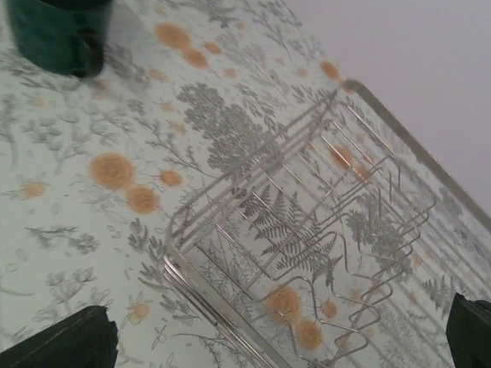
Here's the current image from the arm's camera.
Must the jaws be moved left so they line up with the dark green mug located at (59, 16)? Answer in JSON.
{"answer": true}
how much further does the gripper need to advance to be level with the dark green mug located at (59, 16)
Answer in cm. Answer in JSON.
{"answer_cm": 26.8}
